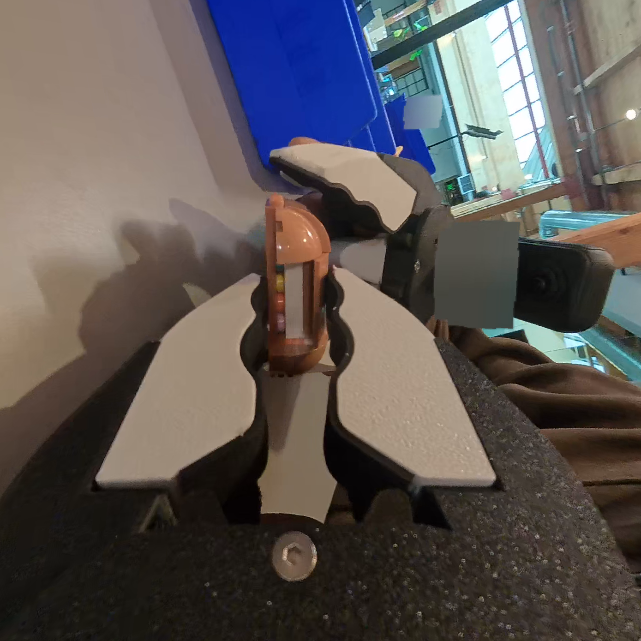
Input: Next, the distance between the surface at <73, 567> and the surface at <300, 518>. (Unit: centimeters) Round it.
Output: 20 cm
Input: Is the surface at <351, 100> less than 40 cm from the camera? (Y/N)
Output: Y
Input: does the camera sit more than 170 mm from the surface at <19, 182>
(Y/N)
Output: N
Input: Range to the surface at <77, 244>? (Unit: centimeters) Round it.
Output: Around 13 cm.
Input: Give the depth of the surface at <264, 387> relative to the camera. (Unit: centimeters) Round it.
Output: Depth: 23 cm.
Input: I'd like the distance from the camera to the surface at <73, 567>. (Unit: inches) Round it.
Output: The surface at <73, 567> sits about 2 in away.
